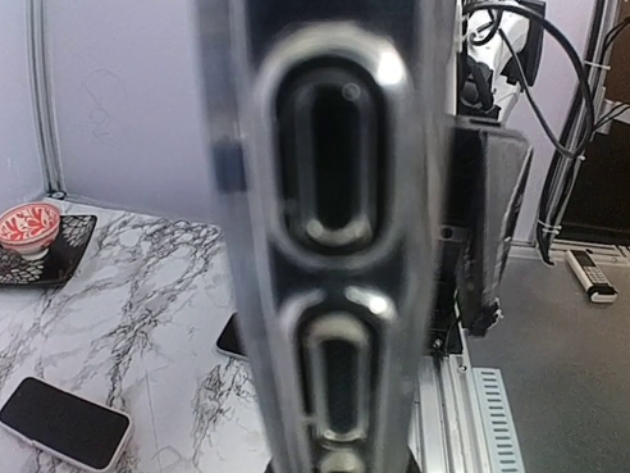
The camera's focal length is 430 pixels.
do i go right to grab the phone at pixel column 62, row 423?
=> No.
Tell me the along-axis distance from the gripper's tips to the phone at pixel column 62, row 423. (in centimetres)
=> 13.6 cm.
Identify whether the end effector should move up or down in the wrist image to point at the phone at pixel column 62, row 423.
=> Down.
